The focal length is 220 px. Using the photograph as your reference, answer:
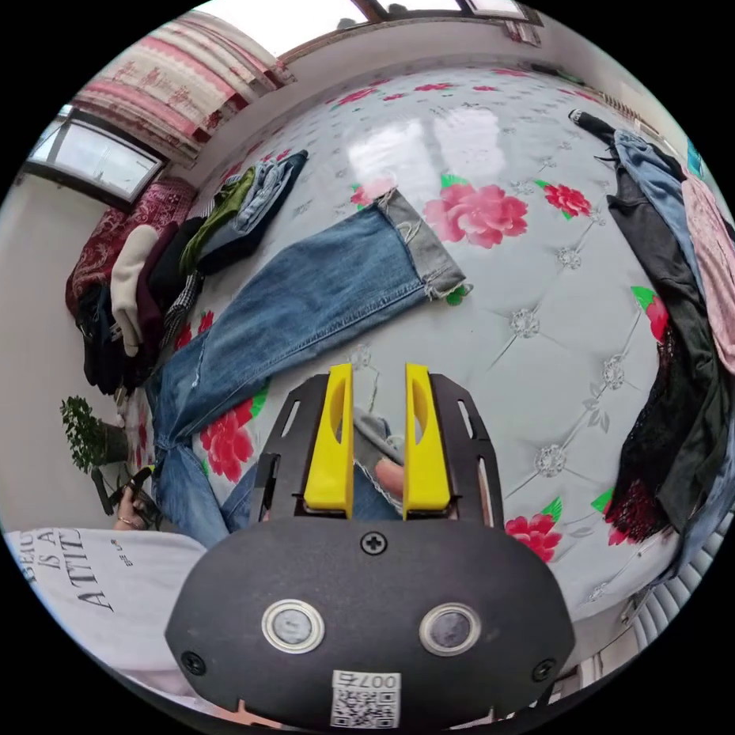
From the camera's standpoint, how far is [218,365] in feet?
1.11

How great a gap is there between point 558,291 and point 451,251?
13.5 cm

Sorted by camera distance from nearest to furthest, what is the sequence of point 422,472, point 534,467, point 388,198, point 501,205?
point 422,472 < point 534,467 < point 501,205 < point 388,198

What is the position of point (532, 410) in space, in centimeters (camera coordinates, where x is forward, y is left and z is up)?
(17.7, -16.0, -4.0)

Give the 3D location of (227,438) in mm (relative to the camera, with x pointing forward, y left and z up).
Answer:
(339, 250, -126)

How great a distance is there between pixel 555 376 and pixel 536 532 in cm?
16.1

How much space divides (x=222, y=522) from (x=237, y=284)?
48.0cm

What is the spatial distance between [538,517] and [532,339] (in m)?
0.18

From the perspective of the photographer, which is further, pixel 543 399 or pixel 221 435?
pixel 221 435

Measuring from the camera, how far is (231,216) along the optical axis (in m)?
0.32

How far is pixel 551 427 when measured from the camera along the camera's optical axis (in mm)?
166

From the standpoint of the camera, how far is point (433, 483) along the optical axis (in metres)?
0.06

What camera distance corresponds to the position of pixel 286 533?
0.04m

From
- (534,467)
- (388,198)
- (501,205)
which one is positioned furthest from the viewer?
(388,198)

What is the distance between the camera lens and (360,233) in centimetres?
29.5

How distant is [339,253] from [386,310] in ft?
0.42

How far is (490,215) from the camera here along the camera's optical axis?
8.93 inches

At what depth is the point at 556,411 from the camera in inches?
6.55

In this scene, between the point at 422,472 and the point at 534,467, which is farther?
the point at 534,467

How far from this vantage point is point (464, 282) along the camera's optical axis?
0.23 m

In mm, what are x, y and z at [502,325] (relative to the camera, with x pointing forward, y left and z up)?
(203, -140, 44)

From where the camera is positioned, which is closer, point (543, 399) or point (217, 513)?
point (543, 399)

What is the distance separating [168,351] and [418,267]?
0.80m
